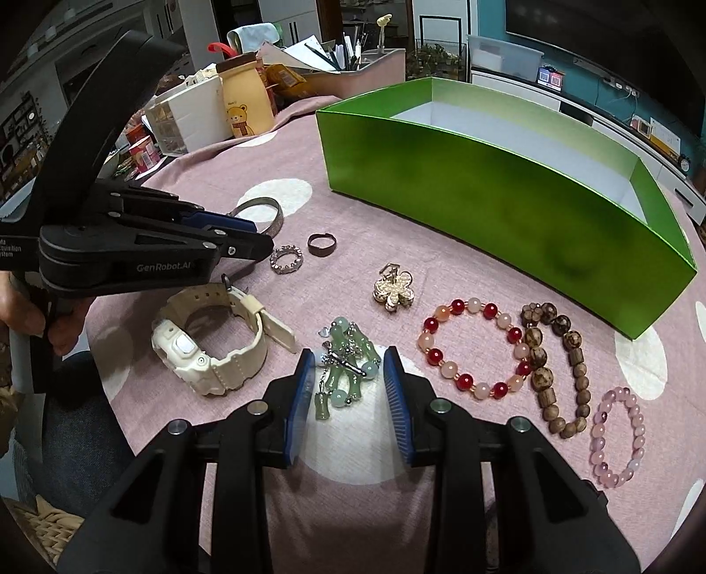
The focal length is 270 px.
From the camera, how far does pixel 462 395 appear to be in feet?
0.37

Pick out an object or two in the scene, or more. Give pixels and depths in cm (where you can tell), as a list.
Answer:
- flower brooch (393,292): 13.9 cm
- jade-green charm bracelet (349,371)
- green box (486,199): 13.5 cm
- white watch (212,353)
- silver bangle (260,212)

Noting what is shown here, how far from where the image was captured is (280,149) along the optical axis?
0.30 meters

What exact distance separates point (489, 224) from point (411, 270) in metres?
0.06

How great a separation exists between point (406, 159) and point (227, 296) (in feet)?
0.45

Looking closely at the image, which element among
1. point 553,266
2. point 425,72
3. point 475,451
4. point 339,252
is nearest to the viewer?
point 475,451

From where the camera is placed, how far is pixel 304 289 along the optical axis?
162 mm

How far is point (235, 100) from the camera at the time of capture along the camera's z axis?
0.30 m

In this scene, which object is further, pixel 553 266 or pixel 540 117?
pixel 540 117

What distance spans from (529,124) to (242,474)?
1.189 feet

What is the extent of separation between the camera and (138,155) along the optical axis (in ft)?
1.14

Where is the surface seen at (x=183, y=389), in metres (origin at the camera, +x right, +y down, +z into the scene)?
(-0.095, 0.059, 0.127)

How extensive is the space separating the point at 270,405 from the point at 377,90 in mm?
255

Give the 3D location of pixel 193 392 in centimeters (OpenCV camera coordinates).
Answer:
(-8.7, 5.9, 12.6)

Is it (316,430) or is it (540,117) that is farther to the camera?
(540,117)

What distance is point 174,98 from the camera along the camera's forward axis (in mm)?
267

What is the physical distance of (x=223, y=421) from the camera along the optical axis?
67 millimetres

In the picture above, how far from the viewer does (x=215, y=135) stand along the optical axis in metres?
0.36
